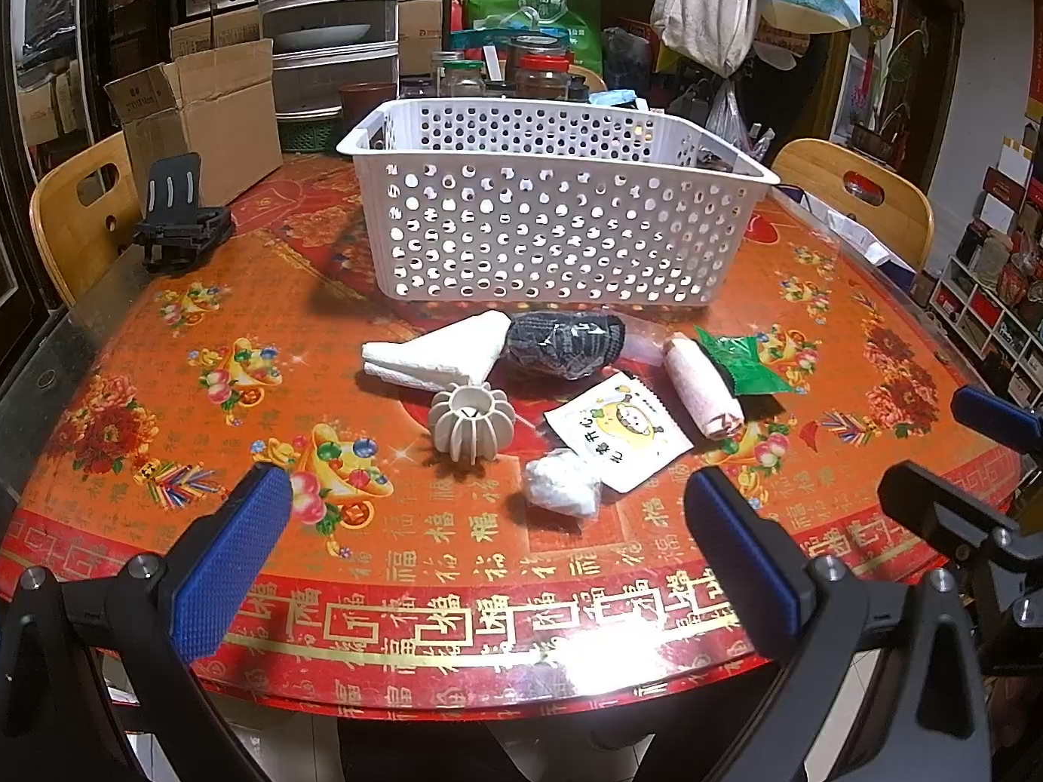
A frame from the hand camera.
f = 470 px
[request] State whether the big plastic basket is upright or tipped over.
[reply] It is standing upright with its open top facing up.
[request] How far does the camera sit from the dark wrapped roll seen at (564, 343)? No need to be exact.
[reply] Depth: 0.26 m.
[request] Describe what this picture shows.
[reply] A gripper with blue pads reaches over a patterned red and orange table holding a plastic basket and a cluster of small items, with chairs, boxes and jars around and behind it.
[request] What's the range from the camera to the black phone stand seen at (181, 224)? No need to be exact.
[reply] Maybe 0.37 m.
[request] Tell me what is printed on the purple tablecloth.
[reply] The table covering is red and orange, not purple, and it is printed with gold Chinese characters, flowers and fruit.
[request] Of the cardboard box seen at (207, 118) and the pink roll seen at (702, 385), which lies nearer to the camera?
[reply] The pink roll, by the look of it.
